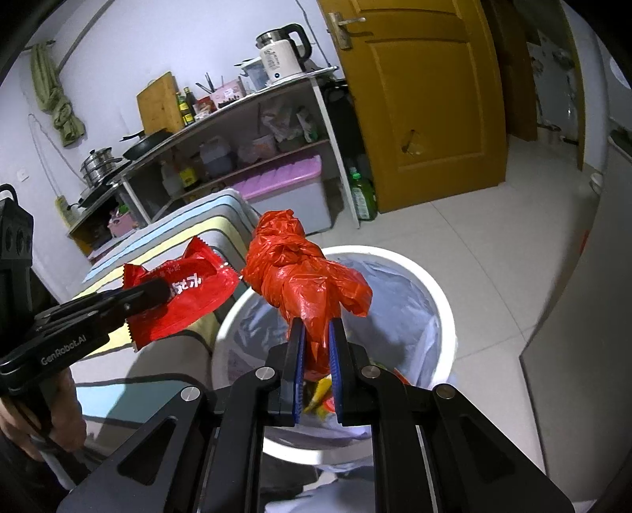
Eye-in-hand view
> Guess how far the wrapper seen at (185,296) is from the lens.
6.4 in.
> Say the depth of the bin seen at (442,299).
7.9 in.
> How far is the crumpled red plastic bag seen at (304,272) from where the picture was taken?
5.3 in.
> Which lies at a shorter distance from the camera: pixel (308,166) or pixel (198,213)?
Pixel (198,213).
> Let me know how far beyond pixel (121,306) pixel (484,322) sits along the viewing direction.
19.4 in.
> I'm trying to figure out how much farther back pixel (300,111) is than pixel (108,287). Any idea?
25.5 in.
